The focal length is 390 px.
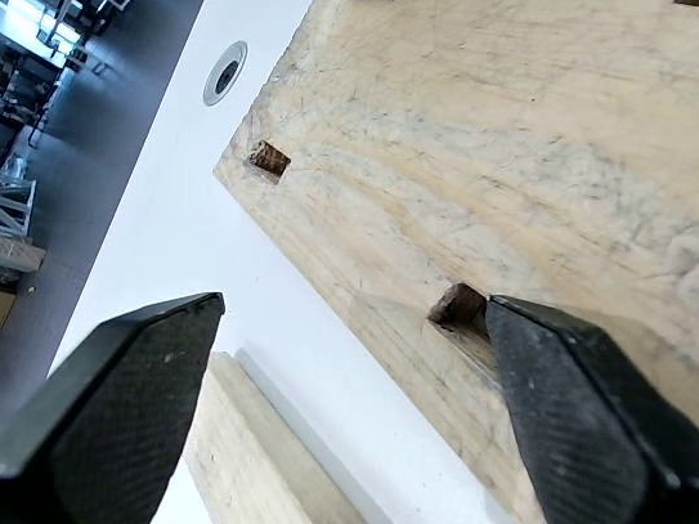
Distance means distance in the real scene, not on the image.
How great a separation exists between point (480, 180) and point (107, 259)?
12.73 inches

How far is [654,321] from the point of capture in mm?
79

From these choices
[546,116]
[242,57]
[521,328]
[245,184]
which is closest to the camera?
[521,328]

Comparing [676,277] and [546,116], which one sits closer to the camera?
[676,277]

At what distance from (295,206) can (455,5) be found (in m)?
0.092

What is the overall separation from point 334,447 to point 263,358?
0.051m

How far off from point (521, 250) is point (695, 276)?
0.035 m

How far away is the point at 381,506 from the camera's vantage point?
0.358 feet

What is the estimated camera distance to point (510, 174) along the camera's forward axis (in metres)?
0.108

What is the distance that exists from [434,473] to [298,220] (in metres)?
0.104

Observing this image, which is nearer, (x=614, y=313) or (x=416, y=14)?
(x=614, y=313)

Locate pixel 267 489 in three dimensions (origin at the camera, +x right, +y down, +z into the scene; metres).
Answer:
(-0.026, 0.073, 0.122)

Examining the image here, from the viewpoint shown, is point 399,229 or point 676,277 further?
point 399,229

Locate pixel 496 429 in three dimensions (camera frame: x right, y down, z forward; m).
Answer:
(0.034, 0.039, 0.087)

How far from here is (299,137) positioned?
181 millimetres

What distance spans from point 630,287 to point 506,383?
35mm

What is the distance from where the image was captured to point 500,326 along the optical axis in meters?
0.081

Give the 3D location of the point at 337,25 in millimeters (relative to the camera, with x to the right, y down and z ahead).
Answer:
(-5, -110, 190)

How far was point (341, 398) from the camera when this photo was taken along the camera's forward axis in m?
0.128

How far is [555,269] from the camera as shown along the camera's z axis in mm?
93

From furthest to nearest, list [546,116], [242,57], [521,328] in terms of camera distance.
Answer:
[242,57] > [546,116] > [521,328]

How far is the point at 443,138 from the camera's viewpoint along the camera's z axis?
0.126m

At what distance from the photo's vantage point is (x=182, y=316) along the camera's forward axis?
3.17 inches
